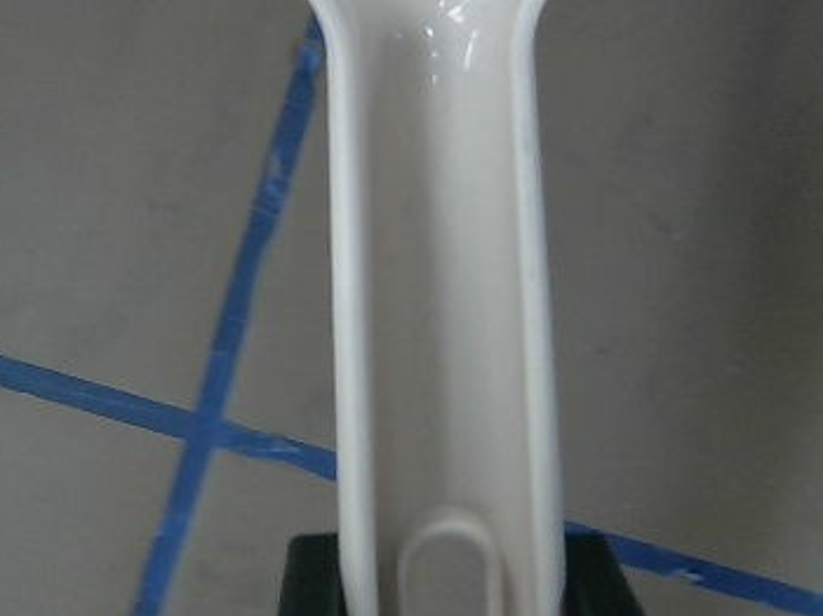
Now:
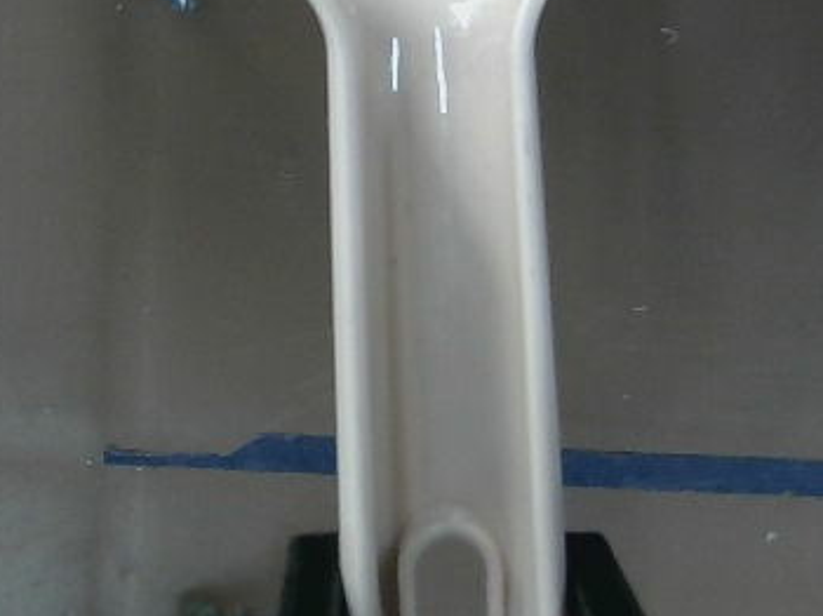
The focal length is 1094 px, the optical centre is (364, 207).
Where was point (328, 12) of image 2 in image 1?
moved
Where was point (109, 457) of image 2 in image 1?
out of view
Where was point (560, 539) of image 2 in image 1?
on the gripper
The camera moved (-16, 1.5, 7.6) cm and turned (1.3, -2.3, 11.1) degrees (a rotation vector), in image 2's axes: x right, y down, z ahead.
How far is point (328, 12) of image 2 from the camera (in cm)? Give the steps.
Match in image 1: it moved, so can't triangulate
Depth ~ 15.7 cm
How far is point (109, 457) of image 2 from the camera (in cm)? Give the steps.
Match in image 1: out of view, so can't triangulate
Depth ~ 26.9 cm
